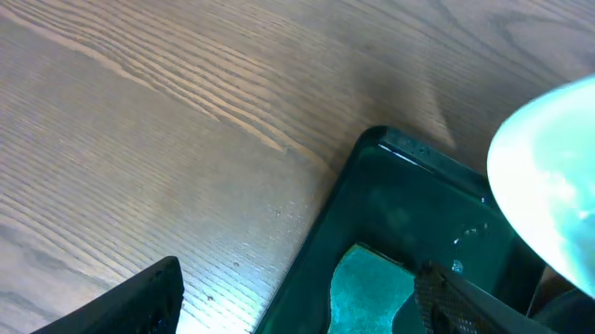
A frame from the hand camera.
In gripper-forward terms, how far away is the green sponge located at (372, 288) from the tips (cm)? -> 11.4 centimetres along the approach axis.
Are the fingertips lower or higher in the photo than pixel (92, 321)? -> The fingertips are higher in the photo.
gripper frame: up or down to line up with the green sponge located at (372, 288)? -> To aim directly at the green sponge located at (372, 288), the end effector must shift, in its own frame, down.
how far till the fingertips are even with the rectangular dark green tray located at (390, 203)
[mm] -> Estimated 182 millimetres.
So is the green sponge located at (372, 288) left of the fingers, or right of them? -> right
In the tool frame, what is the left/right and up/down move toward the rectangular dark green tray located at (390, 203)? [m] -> Go 0.090 metres to the right and 0.091 metres down.
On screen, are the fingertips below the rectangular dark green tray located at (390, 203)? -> Yes.
